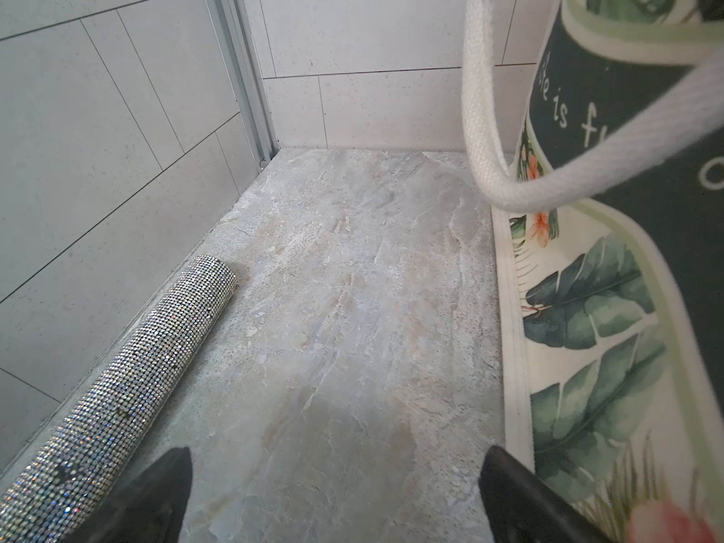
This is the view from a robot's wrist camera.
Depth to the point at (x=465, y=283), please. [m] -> 0.231 m
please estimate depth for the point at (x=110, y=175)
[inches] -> 10.1 in
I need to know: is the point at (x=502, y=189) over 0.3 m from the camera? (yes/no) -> no
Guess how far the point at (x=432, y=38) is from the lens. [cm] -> 33.8 cm
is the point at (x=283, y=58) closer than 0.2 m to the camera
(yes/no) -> no
